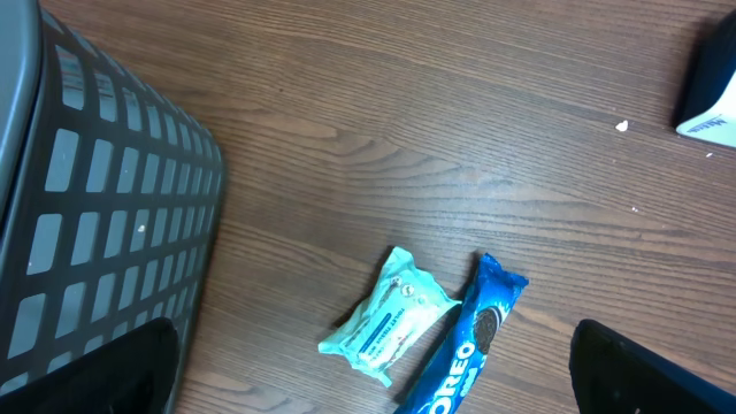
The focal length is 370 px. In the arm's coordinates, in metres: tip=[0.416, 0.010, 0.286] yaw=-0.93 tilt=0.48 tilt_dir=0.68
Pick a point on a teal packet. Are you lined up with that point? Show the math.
Teal packet: pixel (407, 303)
Where the gripper would land: (375, 246)
Offset right in the image ≈ 0.032 m
Offset up in the image ≈ -0.051 m
Image right, in the arm's axes = (cos(yaw), sin(yaw)) = (cos(-0.93), sin(-0.93)) = (0.598, -0.802)
Image up, in the arm's axes = (-sin(yaw), cos(yaw)) = (0.802, 0.598)
Move = offset right × image right + offset up × image up = 0.032 × (0.598, -0.802) + (-0.051) × (0.802, 0.598) = (-0.022, -0.056) m
New position = tip + move = (0.416, 0.010) + (-0.022, -0.056) = (0.394, -0.046) m
Distance to move = √((-0.022)² + (-0.056)²) = 0.060 m
Lined up (within 0.02 m)? 0.060 ≥ 0.02, so no
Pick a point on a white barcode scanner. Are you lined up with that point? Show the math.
White barcode scanner: pixel (708, 110)
Where the gripper would land: (375, 246)
Offset right in the image ≈ 0.290 m
Offset up in the image ≈ 0.127 m
Image right, in the arm's axes = (cos(yaw), sin(yaw)) = (cos(-0.93), sin(-0.93)) = (0.598, -0.802)
Image up, in the arm's axes = (-sin(yaw), cos(yaw)) = (0.802, 0.598)
Move = offset right × image right + offset up × image up = 0.290 × (0.598, -0.802) + 0.127 × (0.802, 0.598) = (0.275, -0.157) m
New position = tip + move = (0.416, 0.010) + (0.275, -0.157) = (0.691, -0.147) m
Distance to move = √(0.275² + (-0.157)²) = 0.317 m
Lined up (within 0.02 m)? 0.317 ≥ 0.02, so no
